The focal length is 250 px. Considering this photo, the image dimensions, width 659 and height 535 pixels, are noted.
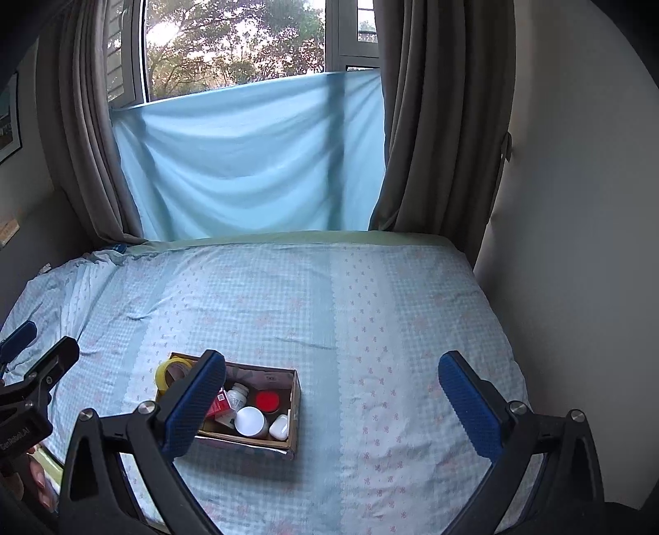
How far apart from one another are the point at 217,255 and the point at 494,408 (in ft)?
3.130

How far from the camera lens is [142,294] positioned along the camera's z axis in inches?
29.27

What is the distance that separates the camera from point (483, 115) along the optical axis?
62.6cm

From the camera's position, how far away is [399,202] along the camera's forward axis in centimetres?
90.0

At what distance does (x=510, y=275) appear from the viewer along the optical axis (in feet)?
2.500

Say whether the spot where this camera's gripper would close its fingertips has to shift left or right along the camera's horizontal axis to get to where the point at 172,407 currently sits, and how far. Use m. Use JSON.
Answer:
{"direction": "left", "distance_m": 0.055}

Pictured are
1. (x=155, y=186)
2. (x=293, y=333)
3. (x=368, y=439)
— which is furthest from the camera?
(x=155, y=186)

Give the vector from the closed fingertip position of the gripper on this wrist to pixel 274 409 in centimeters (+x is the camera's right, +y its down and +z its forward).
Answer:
(-11.8, 23.0, 34.4)

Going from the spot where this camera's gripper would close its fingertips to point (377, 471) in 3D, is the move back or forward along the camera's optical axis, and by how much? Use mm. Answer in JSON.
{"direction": "forward", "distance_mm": 273}

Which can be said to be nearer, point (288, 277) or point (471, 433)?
point (471, 433)

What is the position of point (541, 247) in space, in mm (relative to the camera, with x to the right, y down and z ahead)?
(674, -110, 590)

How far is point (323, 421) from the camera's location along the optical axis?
1.622ft

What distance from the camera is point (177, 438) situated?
0.200 ft

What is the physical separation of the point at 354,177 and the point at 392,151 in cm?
29.6

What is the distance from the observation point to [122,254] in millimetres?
895

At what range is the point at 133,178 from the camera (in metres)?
0.930

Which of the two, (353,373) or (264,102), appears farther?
(264,102)

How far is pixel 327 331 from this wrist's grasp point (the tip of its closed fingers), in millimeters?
538

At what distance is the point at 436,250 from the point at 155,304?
40.39 inches

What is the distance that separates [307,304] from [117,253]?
0.951 m

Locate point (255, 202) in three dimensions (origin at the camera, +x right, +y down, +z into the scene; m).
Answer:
(-0.342, -0.367, 1.096)

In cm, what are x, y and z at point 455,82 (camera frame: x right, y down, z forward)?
(40.5, -64.2, 54.6)

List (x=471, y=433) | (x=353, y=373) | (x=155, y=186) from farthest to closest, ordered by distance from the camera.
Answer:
(x=155, y=186) > (x=353, y=373) > (x=471, y=433)

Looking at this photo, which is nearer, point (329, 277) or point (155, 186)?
point (329, 277)

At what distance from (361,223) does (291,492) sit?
1114 millimetres

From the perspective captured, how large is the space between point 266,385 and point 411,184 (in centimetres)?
78.0

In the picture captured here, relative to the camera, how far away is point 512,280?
2.468 ft
